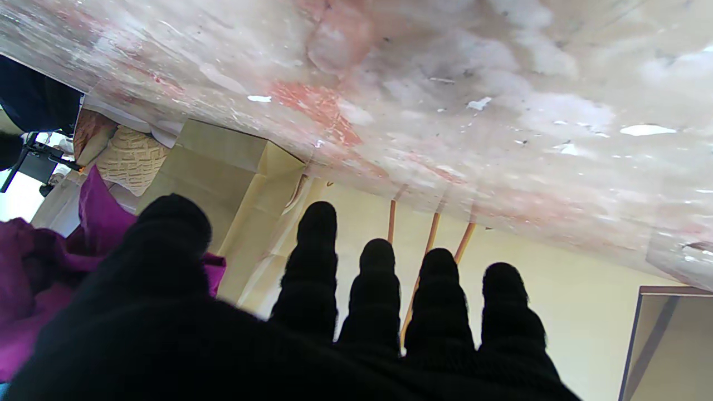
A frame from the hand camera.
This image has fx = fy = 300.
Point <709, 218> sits 7in from the camera.
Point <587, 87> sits 5in from the camera.
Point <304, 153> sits 18in from the camera.
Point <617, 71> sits 4in from the camera.
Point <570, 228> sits 13in from the camera.
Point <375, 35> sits 5in from the camera.
